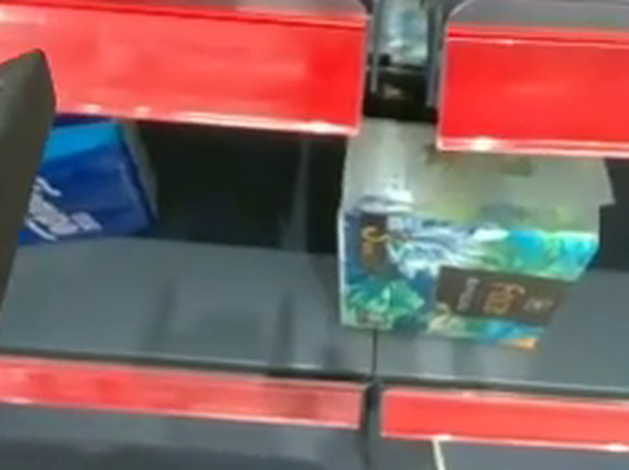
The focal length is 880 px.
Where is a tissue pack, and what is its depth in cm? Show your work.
Pixel: (466, 224)
Edges: (341, 220), (594, 251)
Apparent span = √((594 - 341)² + (251 - 220)²) = 255 px
True span ≈ 13.8 cm
Distance from the camera = focal length × true span / apparent span = 880 × 13.8 / 255 = 47.6 cm
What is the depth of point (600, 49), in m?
0.262
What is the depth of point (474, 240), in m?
0.479
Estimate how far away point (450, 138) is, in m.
0.277
